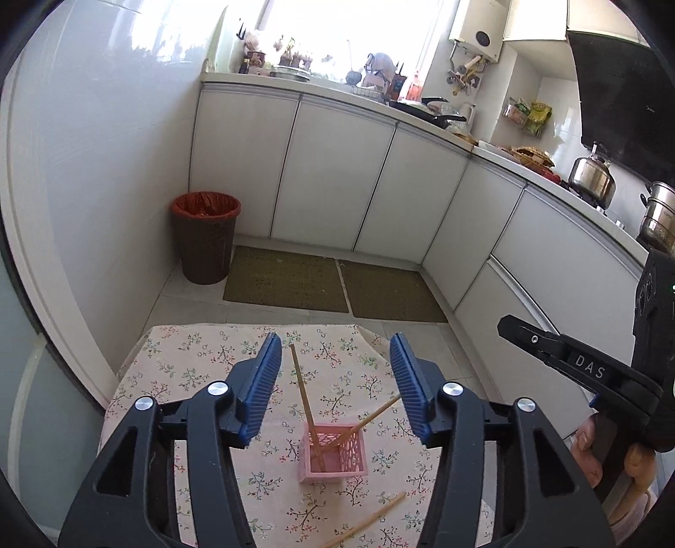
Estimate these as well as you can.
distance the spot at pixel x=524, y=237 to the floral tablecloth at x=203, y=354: 978 millimetres
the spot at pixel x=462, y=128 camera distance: 1179 millimetres
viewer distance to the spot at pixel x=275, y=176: 962 millimetres
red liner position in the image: x=206, y=204
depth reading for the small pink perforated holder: 328 millimetres
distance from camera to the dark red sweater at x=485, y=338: No dark red sweater visible
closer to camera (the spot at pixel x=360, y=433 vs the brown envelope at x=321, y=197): Not in view
